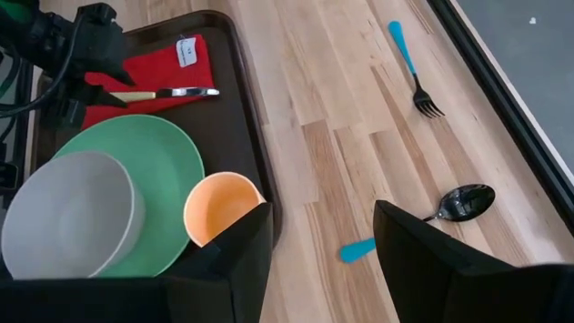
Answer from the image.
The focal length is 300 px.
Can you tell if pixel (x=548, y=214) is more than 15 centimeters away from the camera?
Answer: Yes
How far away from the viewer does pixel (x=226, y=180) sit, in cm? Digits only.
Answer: 34.2
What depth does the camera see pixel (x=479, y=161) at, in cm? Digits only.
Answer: 39.1
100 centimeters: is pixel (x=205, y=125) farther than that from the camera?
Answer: No
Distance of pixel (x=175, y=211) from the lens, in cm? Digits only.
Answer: 40.9
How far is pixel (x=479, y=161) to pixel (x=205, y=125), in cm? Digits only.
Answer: 39.8
